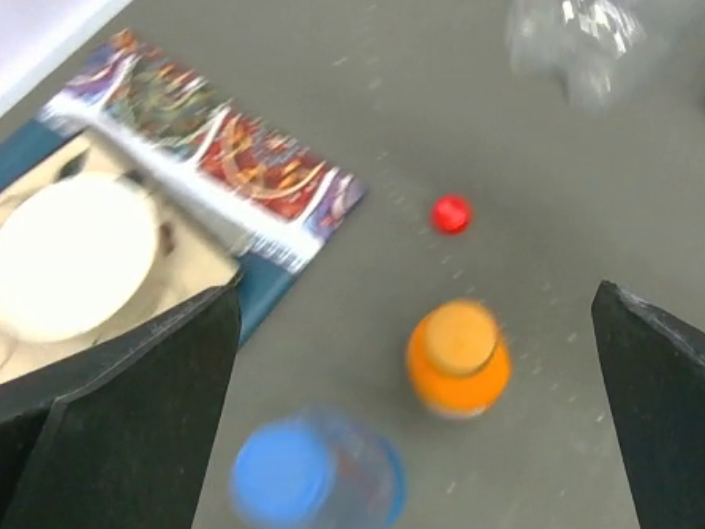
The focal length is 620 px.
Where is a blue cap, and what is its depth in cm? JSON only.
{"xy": [283, 468], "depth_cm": 21.1}
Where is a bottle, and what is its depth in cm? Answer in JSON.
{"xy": [315, 479], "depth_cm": 21.0}
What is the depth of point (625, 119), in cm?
52.0
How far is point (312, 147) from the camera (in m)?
0.526
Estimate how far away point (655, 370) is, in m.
0.111
